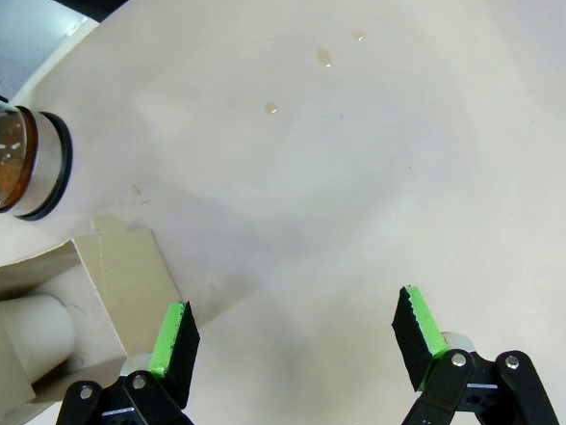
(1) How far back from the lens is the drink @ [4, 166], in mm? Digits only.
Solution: 197
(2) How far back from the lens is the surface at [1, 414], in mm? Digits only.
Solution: 120
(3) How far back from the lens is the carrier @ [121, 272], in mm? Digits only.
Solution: 182
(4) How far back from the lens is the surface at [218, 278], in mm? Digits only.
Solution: 240
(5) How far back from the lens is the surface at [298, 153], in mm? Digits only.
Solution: 239
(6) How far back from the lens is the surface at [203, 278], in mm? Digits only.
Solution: 241
